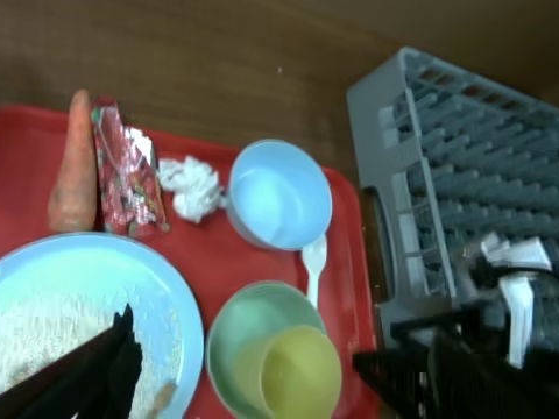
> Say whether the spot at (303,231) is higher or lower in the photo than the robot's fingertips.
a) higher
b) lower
a) higher
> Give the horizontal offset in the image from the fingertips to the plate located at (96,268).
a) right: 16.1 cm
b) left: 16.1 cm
b) left: 16.1 cm
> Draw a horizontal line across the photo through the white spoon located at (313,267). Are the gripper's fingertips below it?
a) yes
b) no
a) yes
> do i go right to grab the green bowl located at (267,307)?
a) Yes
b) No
b) No
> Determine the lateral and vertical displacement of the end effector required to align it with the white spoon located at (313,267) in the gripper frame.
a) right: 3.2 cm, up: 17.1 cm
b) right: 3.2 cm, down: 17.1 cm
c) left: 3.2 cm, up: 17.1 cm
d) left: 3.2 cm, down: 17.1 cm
b) right: 3.2 cm, down: 17.1 cm
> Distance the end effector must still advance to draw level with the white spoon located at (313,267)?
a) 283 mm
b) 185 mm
a) 283 mm
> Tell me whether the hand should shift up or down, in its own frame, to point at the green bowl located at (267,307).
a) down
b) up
a) down
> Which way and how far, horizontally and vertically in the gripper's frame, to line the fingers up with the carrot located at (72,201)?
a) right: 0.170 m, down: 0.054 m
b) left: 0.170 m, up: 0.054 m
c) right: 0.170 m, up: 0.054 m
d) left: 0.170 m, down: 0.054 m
d) left: 0.170 m, down: 0.054 m
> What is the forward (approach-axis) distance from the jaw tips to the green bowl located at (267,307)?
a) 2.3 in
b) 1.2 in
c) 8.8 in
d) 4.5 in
c) 8.8 in
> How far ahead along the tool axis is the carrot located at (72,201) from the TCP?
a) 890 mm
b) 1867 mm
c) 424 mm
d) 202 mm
d) 202 mm
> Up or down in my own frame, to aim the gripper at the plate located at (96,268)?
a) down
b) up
a) down
